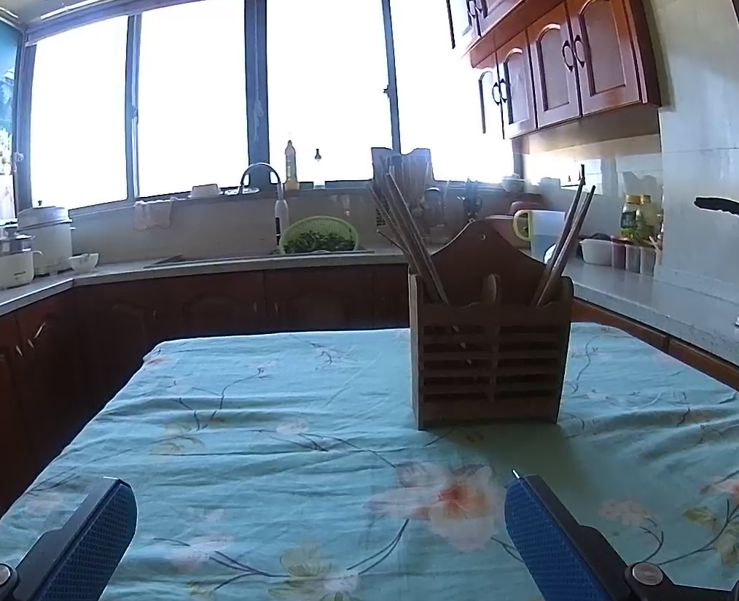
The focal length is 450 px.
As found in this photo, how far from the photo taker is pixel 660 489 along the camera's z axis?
0.282 metres

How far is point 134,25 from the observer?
182.9 cm

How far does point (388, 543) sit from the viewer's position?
0.249 m

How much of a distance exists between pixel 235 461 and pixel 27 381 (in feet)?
3.760

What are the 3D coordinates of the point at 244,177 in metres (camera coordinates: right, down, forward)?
(-0.559, -0.575, 1.970)

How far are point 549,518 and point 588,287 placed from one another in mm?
917

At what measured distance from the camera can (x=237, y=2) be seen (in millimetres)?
1905

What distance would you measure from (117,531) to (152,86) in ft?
8.037

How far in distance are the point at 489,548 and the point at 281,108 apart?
2.143 metres

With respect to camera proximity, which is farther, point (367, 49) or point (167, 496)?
point (367, 49)

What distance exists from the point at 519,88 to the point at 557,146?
331mm

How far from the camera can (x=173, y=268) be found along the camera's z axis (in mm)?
1397

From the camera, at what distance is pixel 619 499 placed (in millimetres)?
278

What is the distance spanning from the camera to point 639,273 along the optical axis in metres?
1.170

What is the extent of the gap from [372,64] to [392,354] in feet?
6.214

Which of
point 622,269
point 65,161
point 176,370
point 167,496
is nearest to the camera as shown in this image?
point 167,496

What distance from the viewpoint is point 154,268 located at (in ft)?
4.655

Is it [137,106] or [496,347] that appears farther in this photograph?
[137,106]

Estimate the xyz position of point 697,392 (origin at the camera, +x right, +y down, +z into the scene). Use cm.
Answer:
(41.8, 9.8, 45.1)

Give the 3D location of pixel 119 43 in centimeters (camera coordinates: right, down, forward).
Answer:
(-126.1, -142.6, 185.1)

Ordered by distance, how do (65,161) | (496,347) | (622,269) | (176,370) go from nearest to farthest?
(496,347), (176,370), (622,269), (65,161)

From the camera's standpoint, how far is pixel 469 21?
171.1 centimetres
